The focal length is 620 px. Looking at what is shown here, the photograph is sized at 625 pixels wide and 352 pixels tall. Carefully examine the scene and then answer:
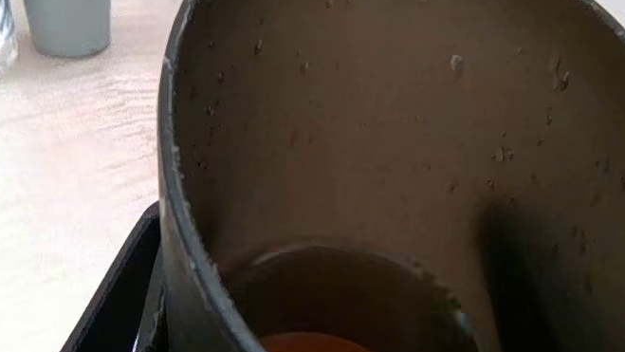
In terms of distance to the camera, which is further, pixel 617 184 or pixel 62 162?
pixel 62 162

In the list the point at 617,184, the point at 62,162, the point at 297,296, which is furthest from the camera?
the point at 62,162

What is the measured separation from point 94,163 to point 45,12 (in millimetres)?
147

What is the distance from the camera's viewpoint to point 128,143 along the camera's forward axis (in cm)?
41.3

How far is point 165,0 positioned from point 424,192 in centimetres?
54.3

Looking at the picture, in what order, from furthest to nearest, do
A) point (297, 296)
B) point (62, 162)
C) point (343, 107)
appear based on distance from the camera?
1. point (62, 162)
2. point (297, 296)
3. point (343, 107)

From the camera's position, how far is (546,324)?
0.282ft

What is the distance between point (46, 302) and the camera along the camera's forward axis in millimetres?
298

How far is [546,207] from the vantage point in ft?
0.28

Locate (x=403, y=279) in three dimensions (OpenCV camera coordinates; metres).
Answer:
(0.016, 0.018, 0.111)

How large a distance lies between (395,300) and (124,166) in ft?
1.03

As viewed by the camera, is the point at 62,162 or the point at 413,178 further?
the point at 62,162

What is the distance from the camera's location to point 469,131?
0.306 feet

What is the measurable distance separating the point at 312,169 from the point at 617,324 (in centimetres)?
5.0

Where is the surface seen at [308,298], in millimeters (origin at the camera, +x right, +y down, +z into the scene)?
(-1, 23, 117)

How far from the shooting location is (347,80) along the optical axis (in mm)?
94

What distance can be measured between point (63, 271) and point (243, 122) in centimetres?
26.1

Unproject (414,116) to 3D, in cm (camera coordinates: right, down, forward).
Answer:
(1.5, -0.9, 9.6)

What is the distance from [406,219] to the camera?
107 millimetres

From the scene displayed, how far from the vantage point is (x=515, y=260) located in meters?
0.09

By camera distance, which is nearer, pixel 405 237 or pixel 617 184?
pixel 617 184

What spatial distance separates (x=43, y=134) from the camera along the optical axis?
15.91 inches

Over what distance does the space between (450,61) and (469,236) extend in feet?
0.09
